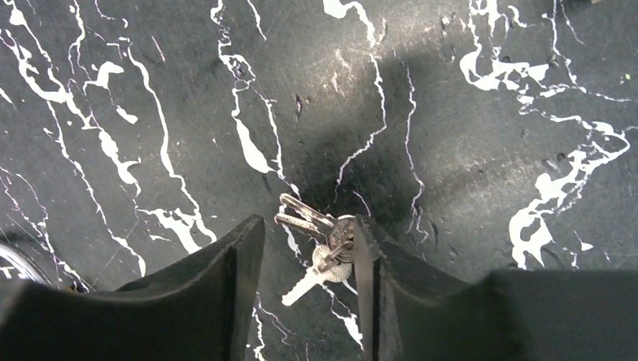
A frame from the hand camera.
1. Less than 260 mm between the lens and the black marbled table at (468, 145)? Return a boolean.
true
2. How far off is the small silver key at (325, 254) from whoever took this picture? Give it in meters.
The small silver key at (325, 254) sits about 0.167 m away.
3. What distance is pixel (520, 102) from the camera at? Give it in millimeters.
Approximately 134 mm.
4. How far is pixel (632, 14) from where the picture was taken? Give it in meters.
Approximately 0.120 m.
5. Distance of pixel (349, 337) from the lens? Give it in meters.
Roughly 0.177 m.
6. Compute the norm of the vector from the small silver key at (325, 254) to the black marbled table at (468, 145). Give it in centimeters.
Roughly 8.0 cm in a straight line.
